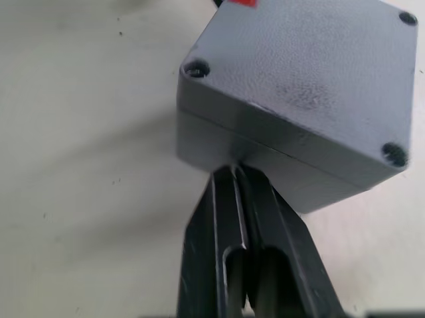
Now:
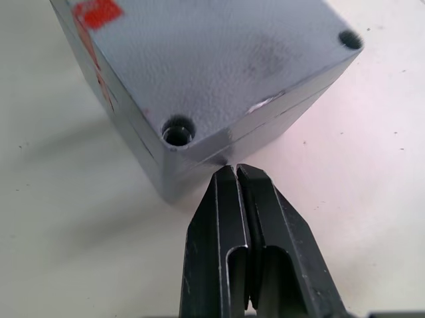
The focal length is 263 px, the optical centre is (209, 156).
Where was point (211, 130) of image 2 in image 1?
moved
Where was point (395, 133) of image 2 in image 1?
out of view
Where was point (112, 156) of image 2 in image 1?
hidden
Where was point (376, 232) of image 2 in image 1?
out of view
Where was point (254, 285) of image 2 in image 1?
on the gripper
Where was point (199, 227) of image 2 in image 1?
on the gripper
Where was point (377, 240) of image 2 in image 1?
out of view
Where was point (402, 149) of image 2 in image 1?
out of view
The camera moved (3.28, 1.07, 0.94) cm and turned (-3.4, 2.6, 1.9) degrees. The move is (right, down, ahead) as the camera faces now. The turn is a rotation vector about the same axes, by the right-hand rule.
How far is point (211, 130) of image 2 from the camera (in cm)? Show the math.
Match in image 1: it moved, so can't triangulate
Depth ≈ 6.0 cm
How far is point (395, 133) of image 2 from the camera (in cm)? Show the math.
Match in image 1: out of view, so can't triangulate
Depth ≈ 13.9 cm
